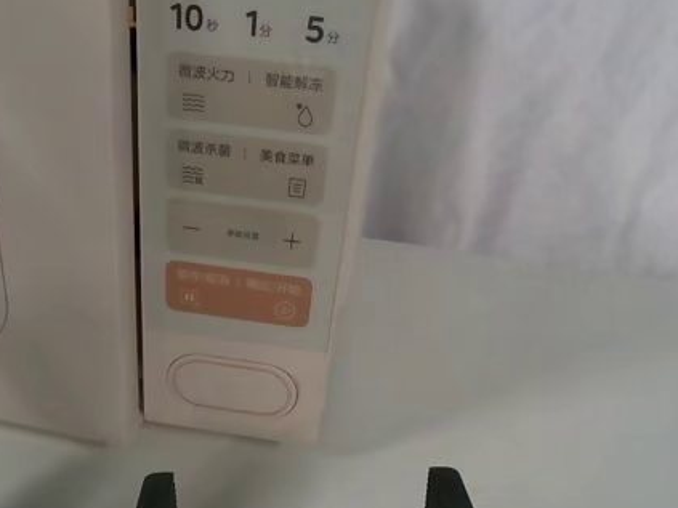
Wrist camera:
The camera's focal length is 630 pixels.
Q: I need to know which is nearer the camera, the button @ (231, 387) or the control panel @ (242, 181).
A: The control panel
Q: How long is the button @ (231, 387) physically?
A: 5.7 cm
